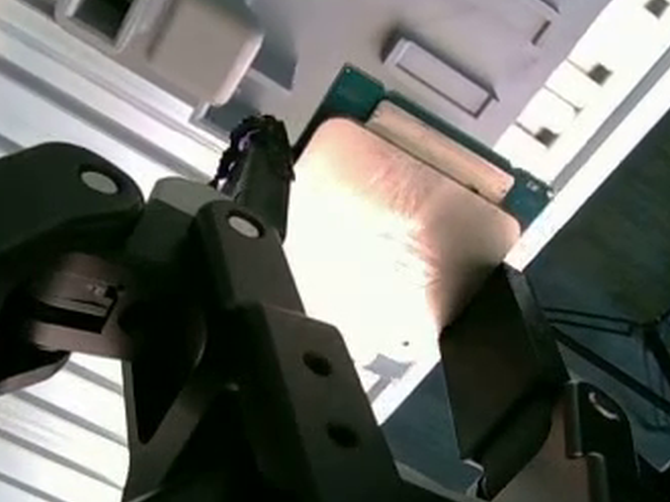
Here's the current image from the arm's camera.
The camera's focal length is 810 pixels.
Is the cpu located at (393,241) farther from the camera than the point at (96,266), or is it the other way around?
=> the cpu located at (393,241)
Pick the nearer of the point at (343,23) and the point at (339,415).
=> the point at (339,415)
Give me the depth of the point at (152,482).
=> 9.8 centimetres
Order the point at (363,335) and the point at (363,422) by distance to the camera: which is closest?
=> the point at (363,422)
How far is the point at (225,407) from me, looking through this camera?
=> 9.1 centimetres
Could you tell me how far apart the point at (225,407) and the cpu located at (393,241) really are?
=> 6.6 centimetres
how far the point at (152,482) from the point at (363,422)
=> 3.1 centimetres
